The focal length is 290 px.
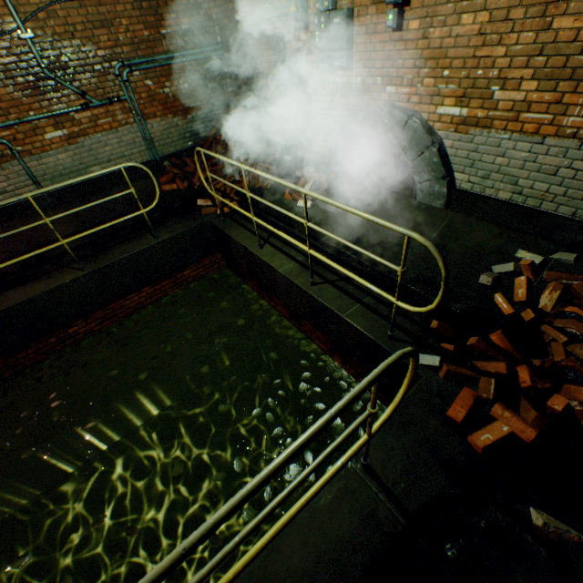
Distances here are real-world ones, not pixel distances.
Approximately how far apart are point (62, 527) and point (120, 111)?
8795 millimetres

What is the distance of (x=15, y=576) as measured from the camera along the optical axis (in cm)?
577

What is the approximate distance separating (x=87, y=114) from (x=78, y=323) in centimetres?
399

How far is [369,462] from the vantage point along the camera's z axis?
2289mm

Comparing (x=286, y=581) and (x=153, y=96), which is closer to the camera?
(x=286, y=581)

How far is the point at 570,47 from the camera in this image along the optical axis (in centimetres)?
258

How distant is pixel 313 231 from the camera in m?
4.67

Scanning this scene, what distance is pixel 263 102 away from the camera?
6234 mm

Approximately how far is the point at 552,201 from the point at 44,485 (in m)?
10.2

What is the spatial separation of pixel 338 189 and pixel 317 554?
487cm

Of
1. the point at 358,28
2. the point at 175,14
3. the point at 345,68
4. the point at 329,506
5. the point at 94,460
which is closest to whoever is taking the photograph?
the point at 329,506

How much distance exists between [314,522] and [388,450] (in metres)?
0.76

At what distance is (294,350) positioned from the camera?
5.67m

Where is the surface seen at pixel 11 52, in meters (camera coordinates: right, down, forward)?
(-4.49, -3.83, 4.67)

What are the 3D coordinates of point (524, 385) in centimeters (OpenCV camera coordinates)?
(204, 83, 256)

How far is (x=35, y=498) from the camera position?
20.6 ft

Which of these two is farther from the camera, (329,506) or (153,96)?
(153,96)

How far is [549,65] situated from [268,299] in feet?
14.8

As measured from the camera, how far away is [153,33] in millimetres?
5613

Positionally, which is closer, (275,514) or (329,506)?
(329,506)

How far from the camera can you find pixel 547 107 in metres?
2.88

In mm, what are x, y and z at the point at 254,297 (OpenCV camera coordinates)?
(-714, 115, 5645)

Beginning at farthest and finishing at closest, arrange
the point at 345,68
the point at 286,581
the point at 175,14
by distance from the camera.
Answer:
the point at 175,14 > the point at 345,68 > the point at 286,581
